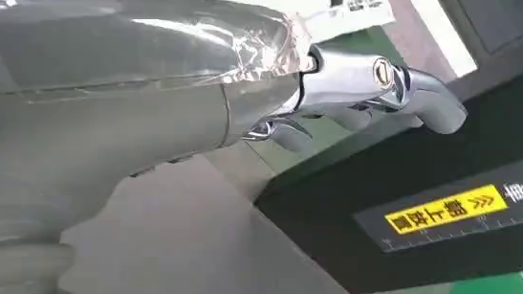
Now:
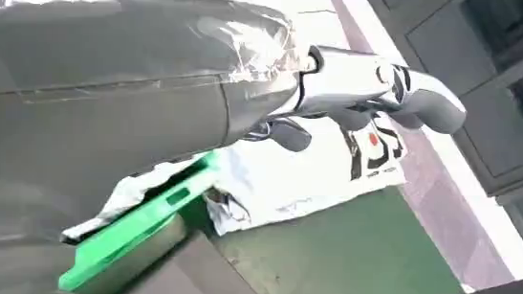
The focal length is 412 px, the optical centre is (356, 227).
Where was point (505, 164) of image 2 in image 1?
[502, 36]
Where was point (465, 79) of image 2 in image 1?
out of view
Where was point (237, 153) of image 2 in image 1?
out of view
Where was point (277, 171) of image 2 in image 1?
out of view
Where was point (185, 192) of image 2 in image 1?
out of view
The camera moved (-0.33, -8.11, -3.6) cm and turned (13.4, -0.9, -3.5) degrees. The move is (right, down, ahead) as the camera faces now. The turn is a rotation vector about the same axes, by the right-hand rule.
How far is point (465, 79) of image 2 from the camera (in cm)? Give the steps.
In image 1: out of view, so can't triangulate
Estimated depth ≈ 257.1 cm
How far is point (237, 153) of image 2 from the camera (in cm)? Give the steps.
In image 1: out of view, so can't triangulate
Estimated depth ≈ 43.5 cm
